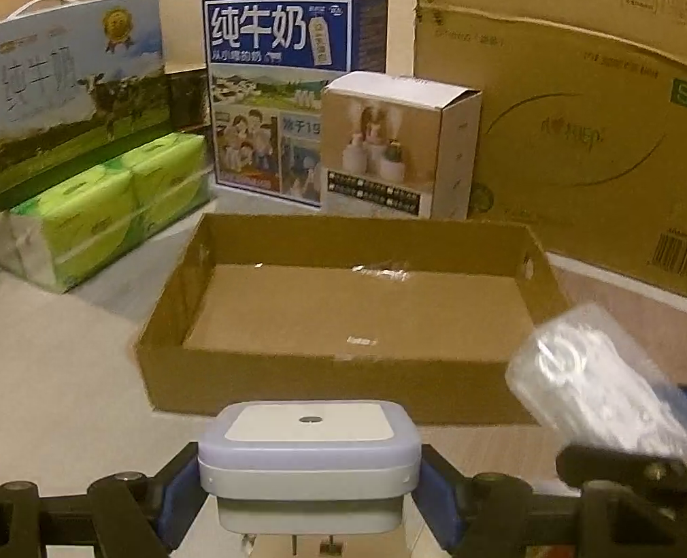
**Question:** Any idea how far the plug light seen at column 310, row 464 is from the big brown carton seen at column 584, row 103? A rough figure will do.
**Answer:** around 516 millimeters

**Question:** is the big brown carton seen at column 584, row 103 closer than 210 millimeters to the camera
(yes/no)
**Answer:** no

**Question:** the depth at the white carton seen at column 400, row 148? A rough figure will do.
**Answer:** around 476 millimeters

**Question:** Compute the depth difference, the blue milk box seen at column 292, row 96 minus the plug light seen at column 310, row 464. A rough figure will do.
**Answer:** around 480 millimeters

**Question:** Depth of the spot at pixel column 116, row 194 from the viewer? A rough figure will do.
**Answer:** around 511 millimeters

**Question:** The white carton seen at column 400, row 148 is how far from the blue milk box seen at column 292, row 96? A rough figure will do.
**Answer:** around 192 millimeters

